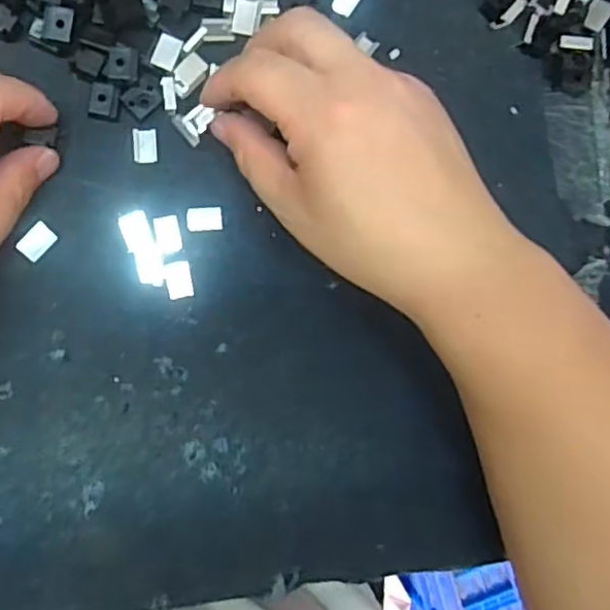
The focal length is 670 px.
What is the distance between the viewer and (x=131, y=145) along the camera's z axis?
12.07 inches

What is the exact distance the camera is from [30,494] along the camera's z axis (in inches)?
11.80

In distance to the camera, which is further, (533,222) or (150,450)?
(533,222)

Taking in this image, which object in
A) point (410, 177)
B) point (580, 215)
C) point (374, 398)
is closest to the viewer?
point (410, 177)

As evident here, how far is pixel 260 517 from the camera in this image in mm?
329

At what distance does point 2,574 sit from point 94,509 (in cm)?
4.8

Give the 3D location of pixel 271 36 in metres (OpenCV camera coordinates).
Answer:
(-0.014, -0.115, 0.274)

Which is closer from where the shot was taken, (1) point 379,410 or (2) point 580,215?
(1) point 379,410

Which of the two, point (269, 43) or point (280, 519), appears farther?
point (280, 519)

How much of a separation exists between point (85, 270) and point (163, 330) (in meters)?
0.047

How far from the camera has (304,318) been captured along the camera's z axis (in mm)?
330

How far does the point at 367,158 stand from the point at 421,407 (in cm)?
14.3

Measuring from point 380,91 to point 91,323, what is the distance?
0.545 ft

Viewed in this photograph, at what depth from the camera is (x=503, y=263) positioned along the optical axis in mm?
268

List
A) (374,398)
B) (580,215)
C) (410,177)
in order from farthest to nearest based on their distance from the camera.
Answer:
1. (580,215)
2. (374,398)
3. (410,177)

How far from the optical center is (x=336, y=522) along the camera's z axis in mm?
339

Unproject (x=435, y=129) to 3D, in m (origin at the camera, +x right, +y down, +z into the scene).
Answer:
(0.051, -0.070, 0.267)

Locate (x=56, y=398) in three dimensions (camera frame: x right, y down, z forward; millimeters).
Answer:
(-116, 43, 302)

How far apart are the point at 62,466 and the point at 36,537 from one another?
32 millimetres

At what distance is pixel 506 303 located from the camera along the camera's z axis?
268 mm

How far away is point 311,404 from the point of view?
33.3 cm

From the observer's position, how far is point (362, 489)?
13.46 inches

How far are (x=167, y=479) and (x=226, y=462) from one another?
0.094ft
